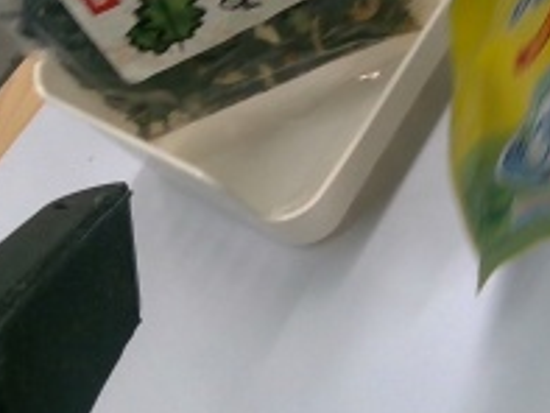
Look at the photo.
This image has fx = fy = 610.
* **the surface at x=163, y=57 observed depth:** 26 cm
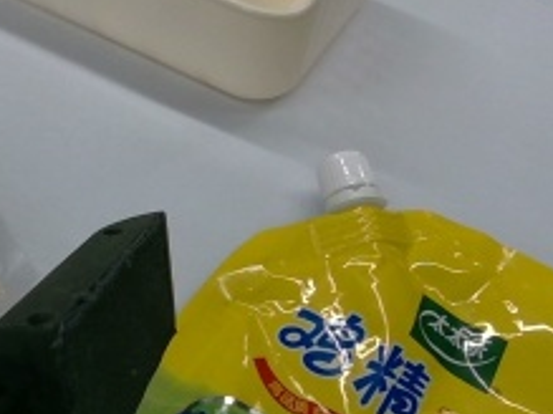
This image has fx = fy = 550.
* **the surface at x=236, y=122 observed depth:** 23 cm
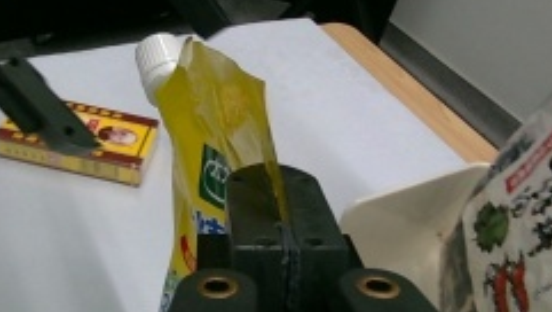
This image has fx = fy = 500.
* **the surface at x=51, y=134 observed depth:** 16 cm
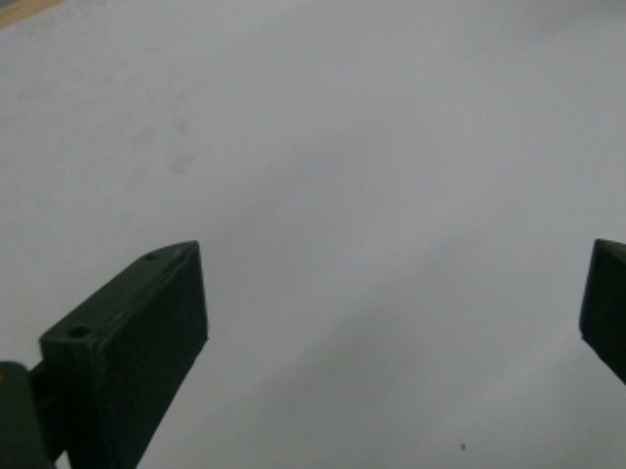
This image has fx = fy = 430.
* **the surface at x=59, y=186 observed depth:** 21 cm
